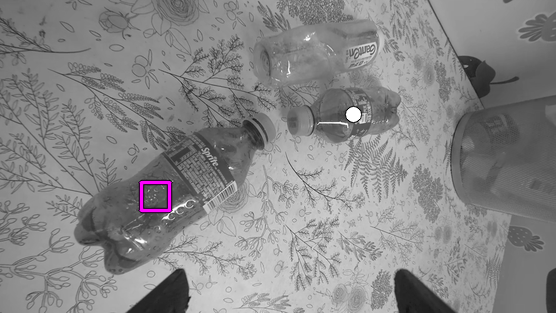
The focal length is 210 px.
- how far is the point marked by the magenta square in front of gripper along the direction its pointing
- approximately 6.4 centimeters
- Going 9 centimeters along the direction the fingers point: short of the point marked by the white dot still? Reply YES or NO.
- YES
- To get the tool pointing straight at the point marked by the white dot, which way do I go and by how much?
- right 7.1 centimeters, up 2.2 centimeters
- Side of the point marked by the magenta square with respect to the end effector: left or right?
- left
